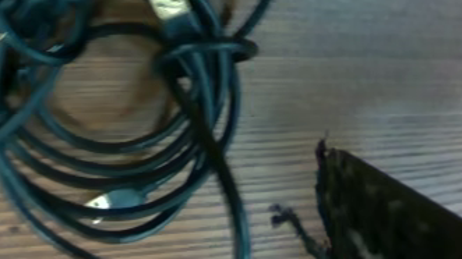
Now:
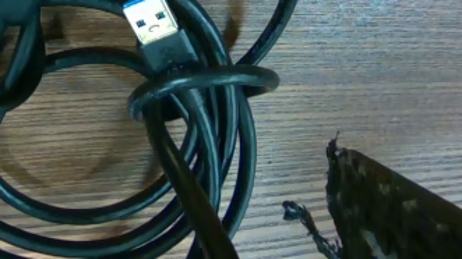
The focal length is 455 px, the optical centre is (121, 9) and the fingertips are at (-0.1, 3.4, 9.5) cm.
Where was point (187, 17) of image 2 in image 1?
[194, 2]
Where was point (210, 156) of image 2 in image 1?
[207, 105]
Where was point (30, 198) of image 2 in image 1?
[73, 134]
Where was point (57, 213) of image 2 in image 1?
[93, 145]
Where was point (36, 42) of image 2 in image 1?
[86, 17]
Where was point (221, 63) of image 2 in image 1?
[217, 35]
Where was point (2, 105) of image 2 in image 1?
[64, 59]
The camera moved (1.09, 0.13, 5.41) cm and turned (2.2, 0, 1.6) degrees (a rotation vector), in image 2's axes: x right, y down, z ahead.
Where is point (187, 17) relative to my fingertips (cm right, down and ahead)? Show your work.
Same point in image 1: (194, 2)
Lens distortion: small
Corrected for the turn = (194, 2) rotated by (-2.2, 0, -1.6) degrees = (194, 17)
Parallax in x = 194 − 187 = 7 px, too small to triangulate
Depth ≈ 13.6 cm
Right of the camera = (x − centre x) × depth / focal length = (187 − 121) × 13.6 / 455 = 2.0 cm
Down from the camera = (y − centre y) × depth / focal length = (17 − 9) × 13.6 / 455 = 0.2 cm
From the fingertips = (right, down, depth) − fingertips = (2.0, 0.2, 13.6) − (-0.1, 3.4, 9.5) = (2.1, -3.2, 4.1) cm
Would the fingertips close on that exact spot? no
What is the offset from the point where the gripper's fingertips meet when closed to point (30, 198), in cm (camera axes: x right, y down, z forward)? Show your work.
Same point in image 1: (73, 134)
Lens distortion: small
Corrected for the turn = (73, 134) rotated by (-2.2, 0, -1.6) degrees = (76, 154)
Parallax in x = 76 − 30 = 46 px
Pixels from centre = 76 − 121 = -45 px
Depth = (focal length × move right − pixels from centre × move ahead) / parallax = (455 × 1.09 − (-45) × 5.41) / 46 = (495.95 − (-243.45)) / 46 = 739.4 / 46 = 16.1 cm
Right of the camera = (x − centre x) × depth / focal length = (30 − 121) × 16.1 / 455 = -3.2 cm
Down from the camera = (y − centre y) × depth / focal length = (198 − 9) × 16.1 / 455 = 6.7 cm
From the fingertips = (right, down, depth) − fingertips = (-3.2, 6.7, 16.1) − (-0.1, 3.4, 9.5) = (-3.1, 3.3, 6.6) cm
Would the fingertips close on that exact spot? no
